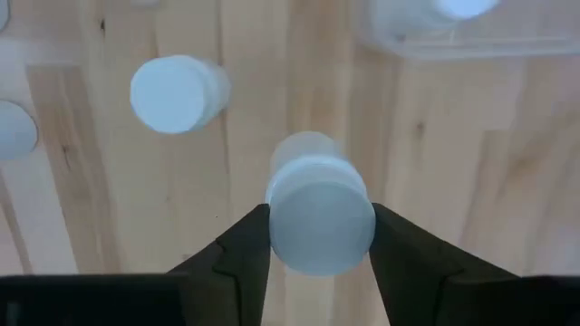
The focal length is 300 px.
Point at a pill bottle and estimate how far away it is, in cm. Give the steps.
Location: (319, 222)
Edges: (270, 210), (367, 196)
Apparent span = √((367 − 270)² + (210 − 196)²) = 98 px
Actual span ≈ 3.1 cm
Distance = focal length × actual span / apparent span = 300 × 3.1 / 98 = 9.5 cm
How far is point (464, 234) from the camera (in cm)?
25.5
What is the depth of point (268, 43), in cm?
20.0
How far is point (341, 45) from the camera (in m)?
0.202
